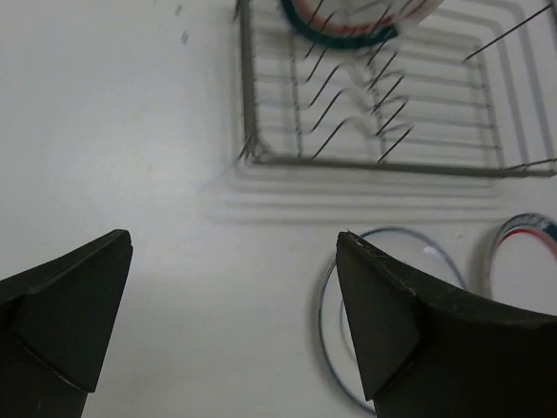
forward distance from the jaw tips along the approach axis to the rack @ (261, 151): 22.4 centimeters
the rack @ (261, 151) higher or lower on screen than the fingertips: higher
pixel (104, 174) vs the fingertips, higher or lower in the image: higher
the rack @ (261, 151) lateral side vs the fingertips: right
